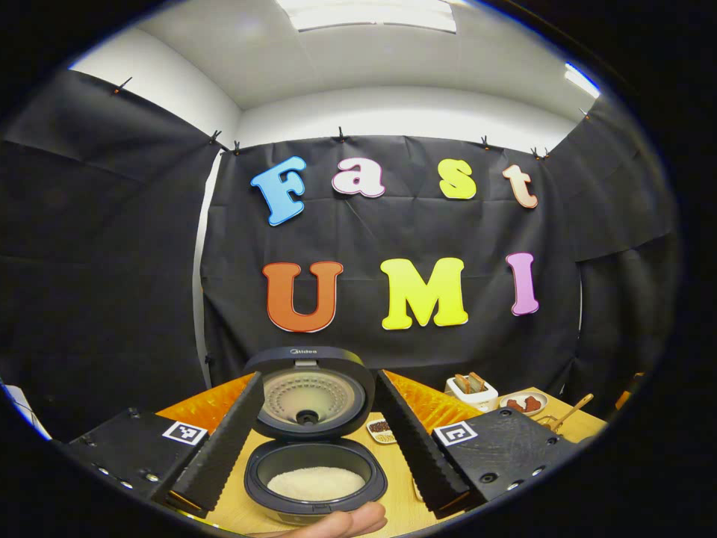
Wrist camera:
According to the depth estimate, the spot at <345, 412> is 0.33 meters from the camera.
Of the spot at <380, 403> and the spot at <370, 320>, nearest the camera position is the spot at <380, 403>.
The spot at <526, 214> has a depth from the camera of 0.87 meters.
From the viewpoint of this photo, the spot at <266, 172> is 0.95 meters away.
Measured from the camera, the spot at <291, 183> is 0.94 meters away.
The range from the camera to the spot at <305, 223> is 0.91 meters.
